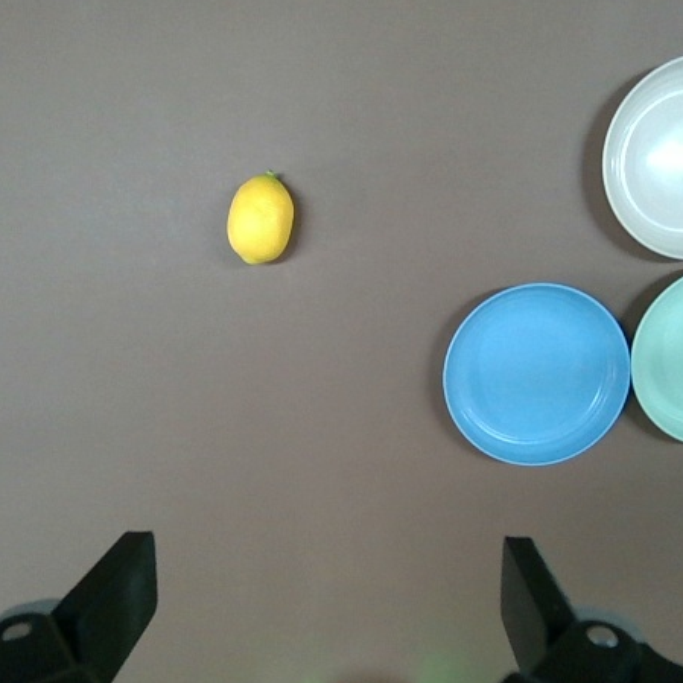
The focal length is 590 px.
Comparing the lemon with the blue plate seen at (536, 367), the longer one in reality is the blue plate.
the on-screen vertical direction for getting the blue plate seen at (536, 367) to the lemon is up
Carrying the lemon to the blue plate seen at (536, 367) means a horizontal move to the right in the frame.
